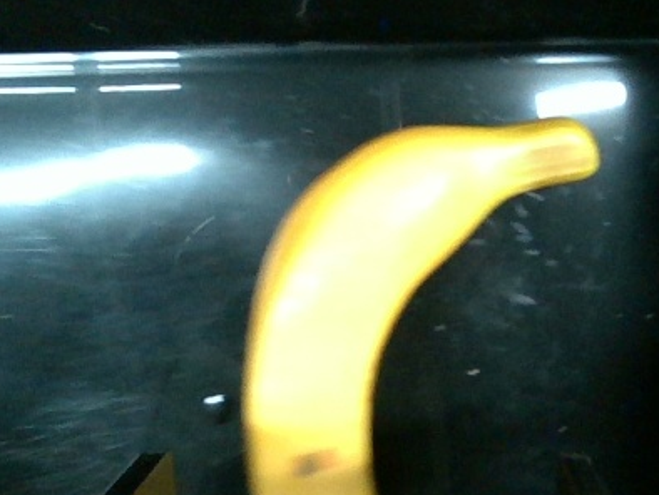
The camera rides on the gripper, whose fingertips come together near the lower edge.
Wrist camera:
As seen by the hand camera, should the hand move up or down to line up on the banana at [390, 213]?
up
